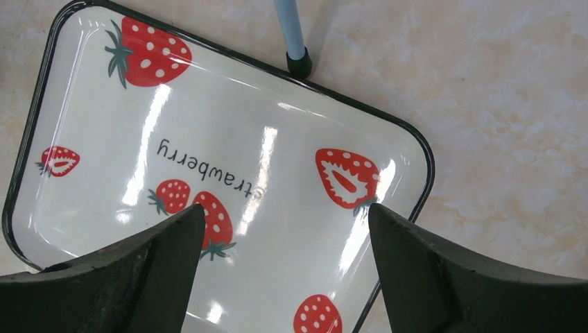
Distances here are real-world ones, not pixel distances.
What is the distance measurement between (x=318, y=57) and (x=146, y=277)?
0.216m

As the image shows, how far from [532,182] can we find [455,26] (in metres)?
0.139

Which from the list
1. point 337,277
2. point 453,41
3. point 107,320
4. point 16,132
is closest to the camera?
point 107,320

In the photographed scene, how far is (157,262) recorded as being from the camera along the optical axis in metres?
0.093

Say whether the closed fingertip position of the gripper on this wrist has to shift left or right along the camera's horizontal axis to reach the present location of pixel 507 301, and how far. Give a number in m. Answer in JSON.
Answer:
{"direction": "right", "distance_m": 0.044}

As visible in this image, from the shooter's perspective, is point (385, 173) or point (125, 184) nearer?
point (385, 173)

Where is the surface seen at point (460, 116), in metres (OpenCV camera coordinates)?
(0.134, -0.042, 0.240)

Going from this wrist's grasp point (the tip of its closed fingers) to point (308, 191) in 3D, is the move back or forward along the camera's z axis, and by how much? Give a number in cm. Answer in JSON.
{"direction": "forward", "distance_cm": 11.3}

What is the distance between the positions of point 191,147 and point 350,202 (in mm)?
152

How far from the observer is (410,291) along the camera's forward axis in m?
0.099

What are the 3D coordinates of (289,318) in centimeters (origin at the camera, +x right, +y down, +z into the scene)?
(-0.4, 14.1, 27.9)

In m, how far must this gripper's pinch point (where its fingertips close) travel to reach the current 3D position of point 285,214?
0.121

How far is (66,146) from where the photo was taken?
0.957 feet

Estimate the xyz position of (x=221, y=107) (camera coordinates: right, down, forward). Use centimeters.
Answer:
(-6.4, -5.4, 26.5)

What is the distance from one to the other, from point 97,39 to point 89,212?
0.167 m

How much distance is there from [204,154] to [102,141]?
0.343ft

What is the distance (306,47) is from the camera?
251mm

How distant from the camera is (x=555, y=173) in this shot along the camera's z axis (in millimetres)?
235

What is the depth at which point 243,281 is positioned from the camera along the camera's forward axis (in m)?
0.282

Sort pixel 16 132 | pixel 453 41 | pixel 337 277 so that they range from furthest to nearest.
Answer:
pixel 16 132, pixel 337 277, pixel 453 41

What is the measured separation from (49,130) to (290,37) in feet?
0.847

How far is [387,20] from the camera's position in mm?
240

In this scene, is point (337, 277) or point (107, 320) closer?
point (107, 320)

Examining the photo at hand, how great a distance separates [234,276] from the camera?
0.927ft

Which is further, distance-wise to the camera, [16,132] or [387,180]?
[16,132]

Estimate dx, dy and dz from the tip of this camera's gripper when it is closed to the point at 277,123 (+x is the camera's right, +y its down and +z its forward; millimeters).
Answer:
(-11, -60, 110)

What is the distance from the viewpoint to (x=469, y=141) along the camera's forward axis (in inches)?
9.51
